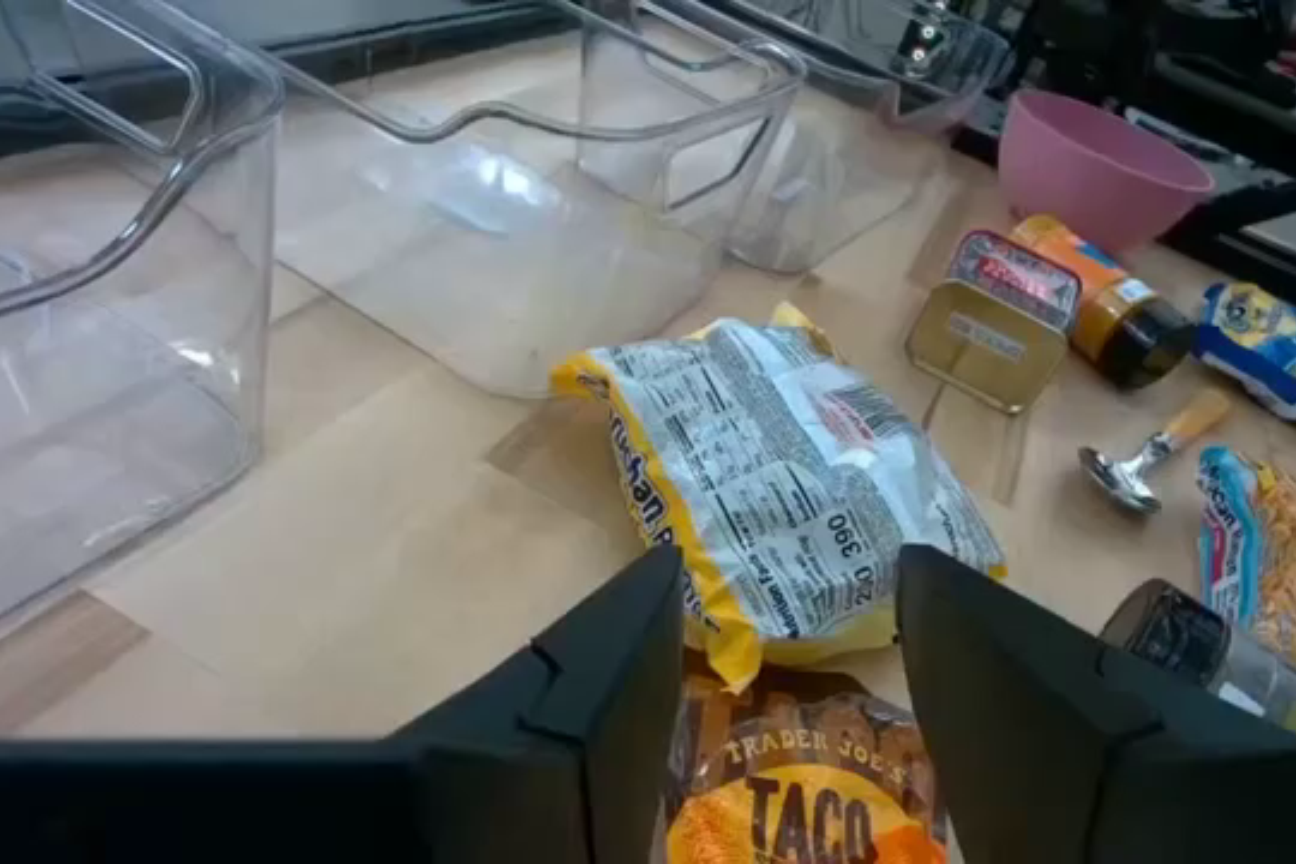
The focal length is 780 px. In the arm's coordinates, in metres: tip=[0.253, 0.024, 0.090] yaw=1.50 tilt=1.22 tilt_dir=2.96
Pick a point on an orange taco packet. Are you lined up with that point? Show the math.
Orange taco packet: pixel (807, 788)
Going straight down, the gripper lands at: (640, 860)
Error right in the image ≈ 0.039 m
Error up in the image ≈ 0.018 m
Image right, in the arm's axes = (cos(yaw), sin(yaw)) = (cos(1.50), sin(1.50)) = (0.071, 0.997)
Image up, in the arm's axes = (-sin(yaw), cos(yaw)) = (-0.997, 0.071)
Move = error right × image right + error up × image up = 0.039 × (0.071, 0.997) + 0.018 × (-0.997, 0.071) = (-0.015, 0.040) m
Goal = tip + move = (0.253, 0.024) + (-0.015, 0.040) = (0.238, 0.064) m
Length of the move = √((-0.015)² + 0.040²) = 0.043 m
Lined up (within 0.02 m)? 0.043 ≥ 0.02, so no
